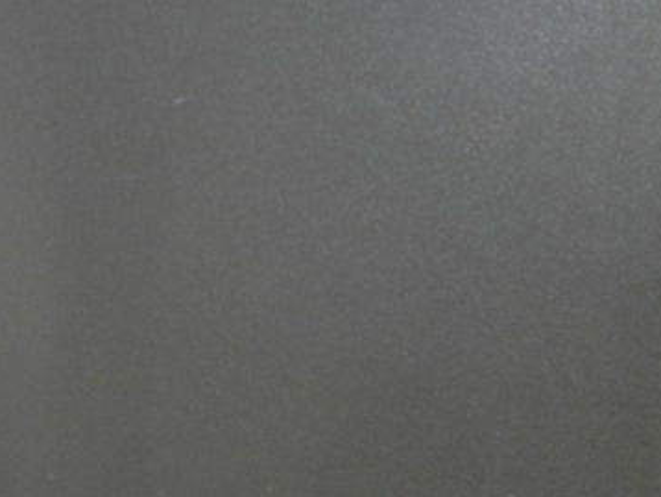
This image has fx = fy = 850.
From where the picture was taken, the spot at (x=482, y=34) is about 7 inches away.
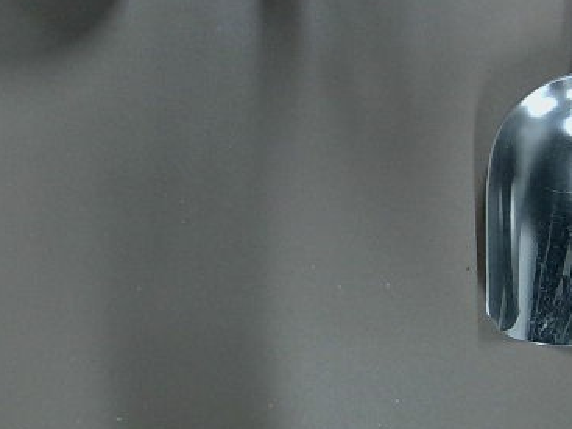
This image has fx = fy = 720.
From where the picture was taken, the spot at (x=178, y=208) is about 16 inches away.
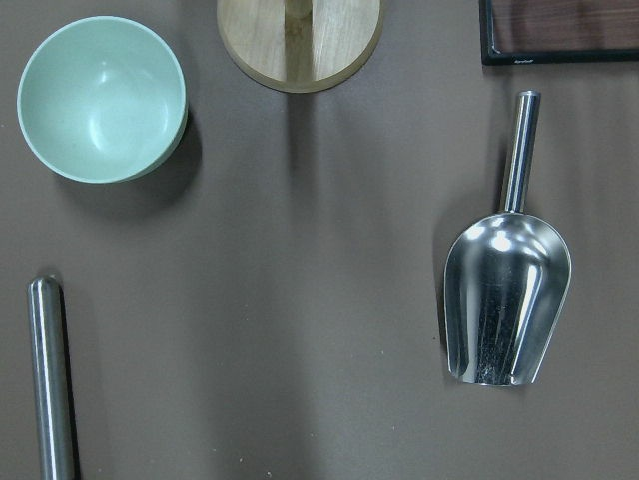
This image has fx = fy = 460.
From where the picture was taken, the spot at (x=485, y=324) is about 15 inches away.
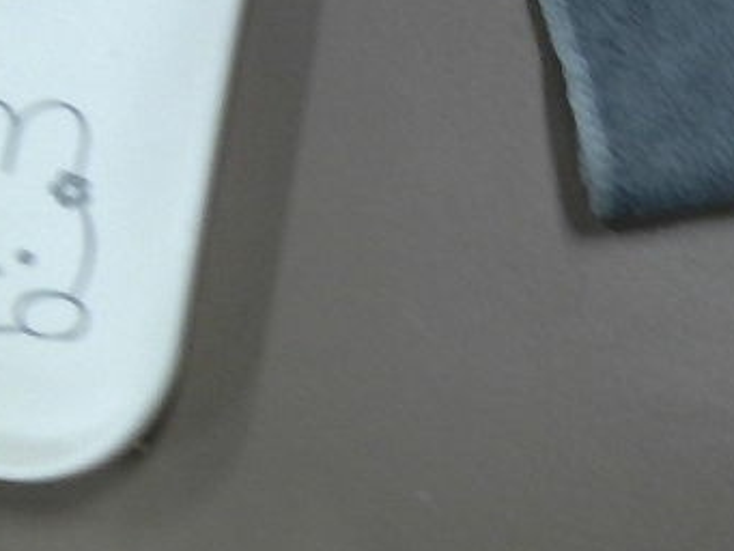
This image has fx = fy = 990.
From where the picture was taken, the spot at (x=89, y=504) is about 10 inches away.
